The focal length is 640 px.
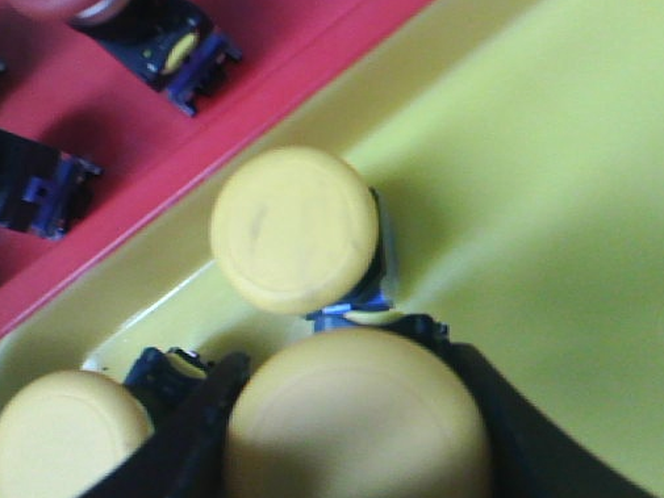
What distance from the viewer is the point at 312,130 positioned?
0.668 feet

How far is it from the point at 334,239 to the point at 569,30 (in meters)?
0.125

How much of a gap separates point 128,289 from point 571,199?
0.147 meters

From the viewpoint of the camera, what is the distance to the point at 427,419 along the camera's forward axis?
0.086m

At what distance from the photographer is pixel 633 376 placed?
7.46 inches

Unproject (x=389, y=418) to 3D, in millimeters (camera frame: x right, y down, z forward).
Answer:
(8, 23, 87)

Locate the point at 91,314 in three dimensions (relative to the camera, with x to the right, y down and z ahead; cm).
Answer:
(-7.9, 2.2, 21.7)

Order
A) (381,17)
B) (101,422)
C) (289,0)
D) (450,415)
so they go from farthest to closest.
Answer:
(289,0), (381,17), (101,422), (450,415)

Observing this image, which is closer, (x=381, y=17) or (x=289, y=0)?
(x=381, y=17)

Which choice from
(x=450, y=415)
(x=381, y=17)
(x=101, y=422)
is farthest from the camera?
(x=381, y=17)

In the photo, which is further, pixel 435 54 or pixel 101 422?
pixel 435 54

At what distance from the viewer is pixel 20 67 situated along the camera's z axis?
25.5 cm

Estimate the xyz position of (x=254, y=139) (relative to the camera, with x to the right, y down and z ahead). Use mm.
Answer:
(-24, -33, 196)

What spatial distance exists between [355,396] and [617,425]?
0.430 ft

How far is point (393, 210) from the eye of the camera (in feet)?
0.698

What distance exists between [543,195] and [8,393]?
0.587ft

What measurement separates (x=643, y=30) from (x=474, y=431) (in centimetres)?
17.0

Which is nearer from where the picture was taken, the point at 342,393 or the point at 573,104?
the point at 342,393

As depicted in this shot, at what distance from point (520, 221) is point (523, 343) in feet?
0.126

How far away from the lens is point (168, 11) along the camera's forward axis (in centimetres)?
19.2

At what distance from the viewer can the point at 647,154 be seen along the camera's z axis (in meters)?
0.197

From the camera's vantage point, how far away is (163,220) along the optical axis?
20.1cm

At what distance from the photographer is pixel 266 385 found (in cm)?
9.2
